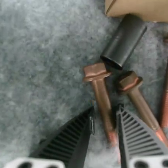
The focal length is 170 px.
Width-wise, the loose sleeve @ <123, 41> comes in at 1.7 cm.
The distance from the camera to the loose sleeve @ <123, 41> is 10.6 cm.
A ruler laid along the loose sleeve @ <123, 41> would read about 3.6 cm.
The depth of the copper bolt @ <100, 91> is 11.0 cm.
